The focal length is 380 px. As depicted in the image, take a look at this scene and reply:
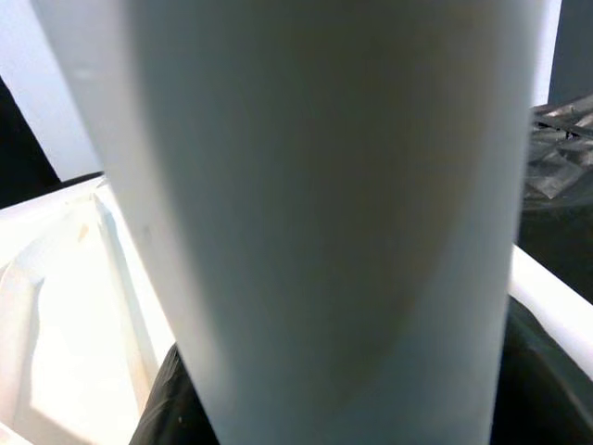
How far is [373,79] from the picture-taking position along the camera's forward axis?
0.143 ft

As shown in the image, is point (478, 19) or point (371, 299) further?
point (478, 19)

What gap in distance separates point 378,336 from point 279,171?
0.03 metres

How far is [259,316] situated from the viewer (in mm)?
52

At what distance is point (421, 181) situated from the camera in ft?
0.17

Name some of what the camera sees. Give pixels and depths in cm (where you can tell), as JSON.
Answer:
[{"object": "white tube", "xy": [551, 288]}, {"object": "black plastic sheet", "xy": [556, 199]}, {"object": "white ribbed tabletop underside", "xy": [66, 314]}, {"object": "white table leg", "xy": [325, 214], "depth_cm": 4.7}]

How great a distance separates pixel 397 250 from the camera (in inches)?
1.98

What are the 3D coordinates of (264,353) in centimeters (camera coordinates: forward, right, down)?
(5.4, -0.5, 2.0)

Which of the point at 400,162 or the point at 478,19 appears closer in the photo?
the point at 400,162

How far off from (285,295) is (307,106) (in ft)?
0.08

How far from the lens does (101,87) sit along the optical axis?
73 mm

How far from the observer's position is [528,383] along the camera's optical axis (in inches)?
2.44

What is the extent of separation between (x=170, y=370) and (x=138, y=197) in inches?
1.21

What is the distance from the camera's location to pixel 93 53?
2.89 inches

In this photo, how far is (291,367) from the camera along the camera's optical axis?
0.05 m

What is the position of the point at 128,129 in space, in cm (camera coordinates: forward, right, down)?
(6.6, -3.0, -1.6)

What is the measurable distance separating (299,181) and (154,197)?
0.03m

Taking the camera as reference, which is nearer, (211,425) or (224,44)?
(224,44)
